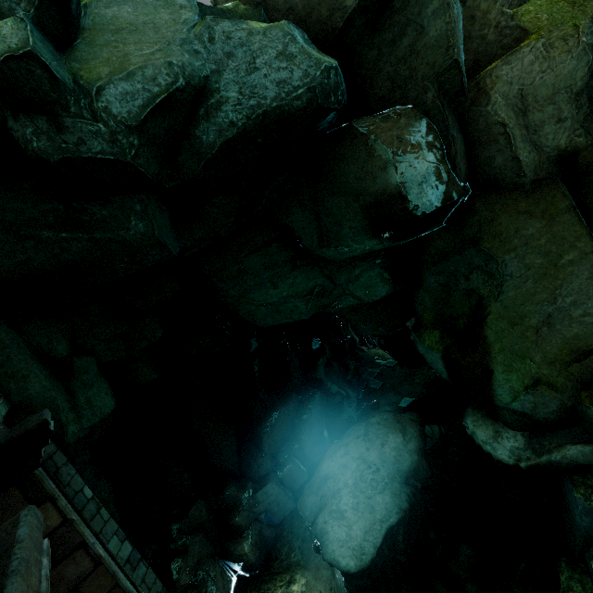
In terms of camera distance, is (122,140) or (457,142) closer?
(122,140)

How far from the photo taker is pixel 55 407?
6.57 meters

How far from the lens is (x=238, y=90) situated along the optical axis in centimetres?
570

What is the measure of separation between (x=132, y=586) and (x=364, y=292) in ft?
29.1

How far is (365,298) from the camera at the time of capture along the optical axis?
1059 centimetres

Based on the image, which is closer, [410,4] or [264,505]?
[410,4]

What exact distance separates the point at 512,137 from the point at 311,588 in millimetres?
18374

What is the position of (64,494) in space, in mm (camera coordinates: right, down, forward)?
(-2819, 2403, 3602)

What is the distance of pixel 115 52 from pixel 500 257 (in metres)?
9.04

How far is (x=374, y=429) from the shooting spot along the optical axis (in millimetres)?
12359

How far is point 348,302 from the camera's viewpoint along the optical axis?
1098 cm

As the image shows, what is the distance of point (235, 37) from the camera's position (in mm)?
5625

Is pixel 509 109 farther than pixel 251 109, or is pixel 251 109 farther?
pixel 509 109

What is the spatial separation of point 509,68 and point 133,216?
29.3 ft

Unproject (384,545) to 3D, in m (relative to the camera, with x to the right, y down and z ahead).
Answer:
(2.77, 7.87, 9.38)

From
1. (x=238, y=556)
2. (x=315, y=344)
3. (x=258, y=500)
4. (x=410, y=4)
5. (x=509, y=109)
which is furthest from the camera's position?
(x=315, y=344)

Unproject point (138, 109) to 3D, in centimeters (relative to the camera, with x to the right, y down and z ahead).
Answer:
(-266, -315, 500)

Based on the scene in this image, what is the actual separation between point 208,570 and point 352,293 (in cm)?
1541

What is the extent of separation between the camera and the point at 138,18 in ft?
17.4

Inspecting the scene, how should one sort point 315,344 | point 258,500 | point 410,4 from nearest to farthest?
point 410,4, point 258,500, point 315,344

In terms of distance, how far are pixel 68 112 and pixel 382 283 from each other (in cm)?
868

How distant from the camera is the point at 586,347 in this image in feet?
22.4

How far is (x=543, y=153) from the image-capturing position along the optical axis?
7.31 meters
